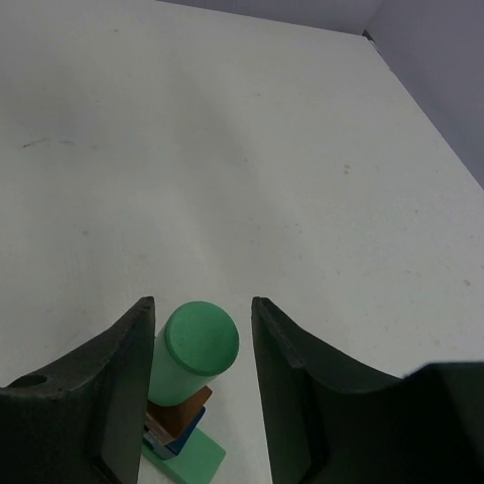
**Measure how far the brown block located at (177, 414) is from the gripper's fingertips.**
7.5 centimeters away.

**what depth is the green cylinder located at (199, 347) at**
I'd estimate 15.1 centimeters.

**distance left right from fingers to the green cylinder located at (199, 347)?**
About 0.3 centimeters to the left.

